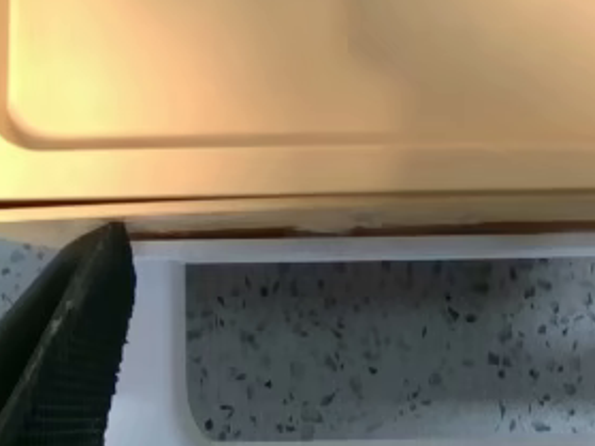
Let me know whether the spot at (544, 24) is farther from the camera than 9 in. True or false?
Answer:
false
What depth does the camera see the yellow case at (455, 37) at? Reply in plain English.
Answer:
The yellow case at (455, 37) lies at roughly 117 mm from the camera.
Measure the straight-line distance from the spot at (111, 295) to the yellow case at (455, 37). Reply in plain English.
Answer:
The real-world distance between the spot at (111, 295) and the yellow case at (455, 37) is approximately 71 mm.
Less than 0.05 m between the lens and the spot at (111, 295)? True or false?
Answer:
false
